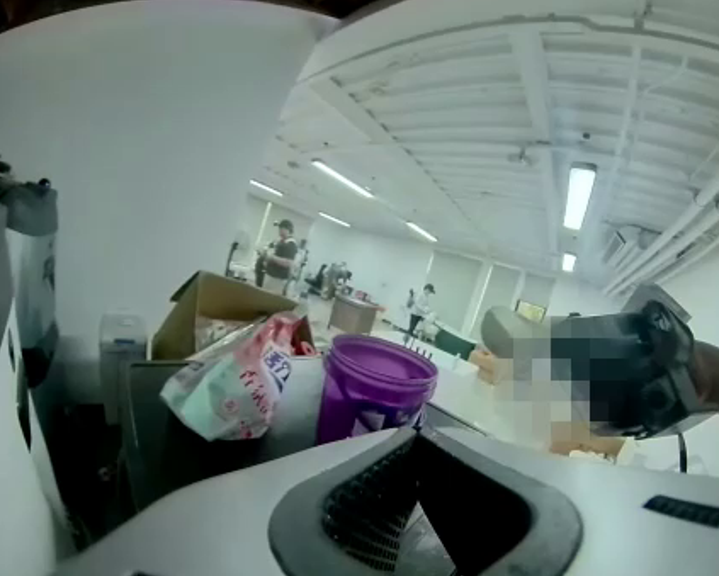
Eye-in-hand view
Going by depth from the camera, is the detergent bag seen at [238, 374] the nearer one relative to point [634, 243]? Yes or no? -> Yes
